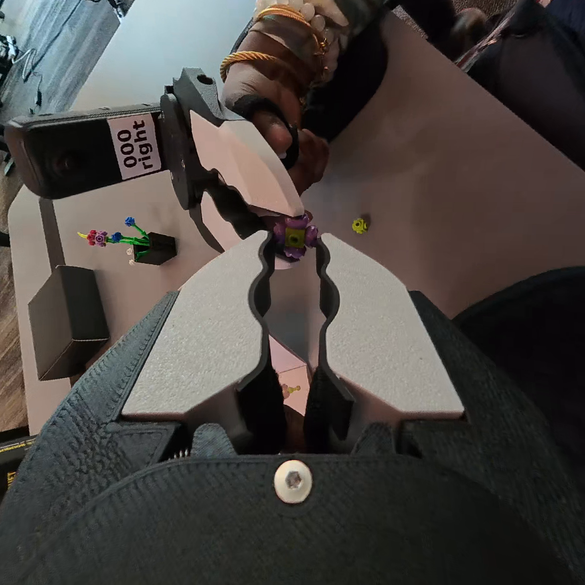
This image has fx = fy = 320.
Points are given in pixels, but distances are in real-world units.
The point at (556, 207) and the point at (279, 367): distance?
0.234 m

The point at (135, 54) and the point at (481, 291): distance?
0.596 m

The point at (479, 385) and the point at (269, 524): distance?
0.049 m

